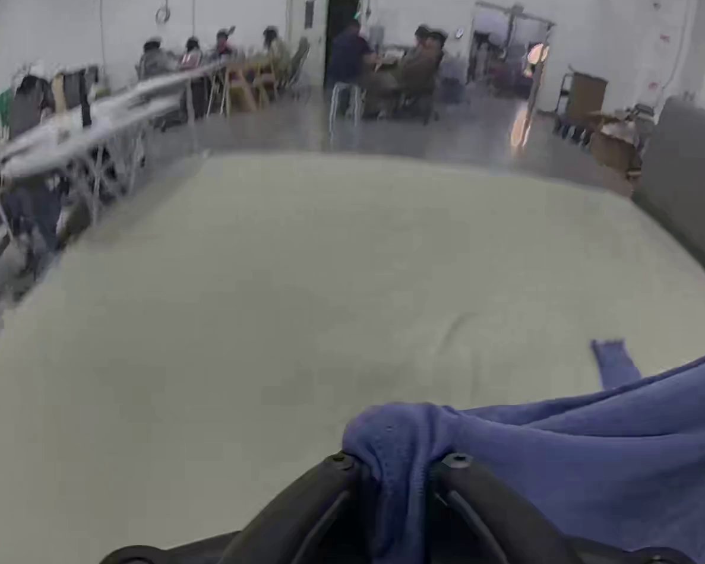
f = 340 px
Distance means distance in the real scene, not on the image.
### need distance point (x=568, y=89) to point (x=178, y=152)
5.52 meters

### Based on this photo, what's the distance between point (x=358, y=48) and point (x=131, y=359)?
3.65 meters

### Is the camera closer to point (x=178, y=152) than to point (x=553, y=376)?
nope

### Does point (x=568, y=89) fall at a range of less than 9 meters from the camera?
yep

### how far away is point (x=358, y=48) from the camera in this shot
3.04 meters

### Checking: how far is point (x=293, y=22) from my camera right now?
5.19 meters

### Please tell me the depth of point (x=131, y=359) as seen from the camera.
0.49 meters

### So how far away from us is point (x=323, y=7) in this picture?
4.98 meters

